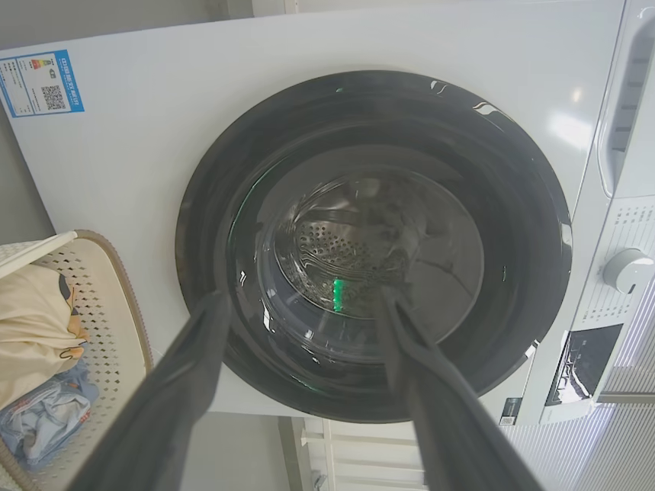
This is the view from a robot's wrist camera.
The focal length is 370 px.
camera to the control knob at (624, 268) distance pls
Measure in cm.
approx. 46.2cm
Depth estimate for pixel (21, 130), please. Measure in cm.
approx. 46.0cm
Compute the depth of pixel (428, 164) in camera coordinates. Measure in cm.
approx. 42.8cm
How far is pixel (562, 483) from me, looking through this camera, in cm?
approx. 210.1cm
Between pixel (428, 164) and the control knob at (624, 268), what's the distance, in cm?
approx. 27.8cm
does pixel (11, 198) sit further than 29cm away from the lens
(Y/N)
Y
